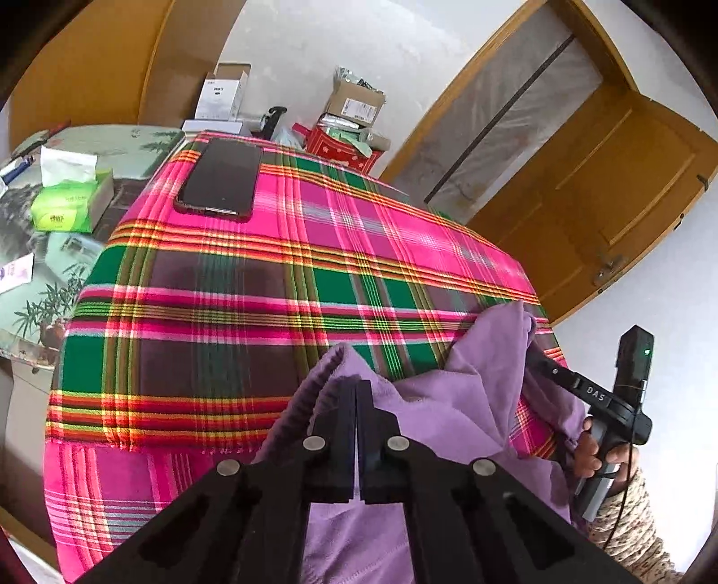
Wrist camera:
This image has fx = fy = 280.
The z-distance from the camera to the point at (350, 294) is 25 centimetres.
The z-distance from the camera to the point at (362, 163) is 94 centimetres.
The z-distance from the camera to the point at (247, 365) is 17 centimetres.
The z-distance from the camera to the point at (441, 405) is 19 centimetres.
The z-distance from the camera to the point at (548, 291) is 106 centimetres.
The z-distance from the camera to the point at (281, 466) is 7 centimetres.
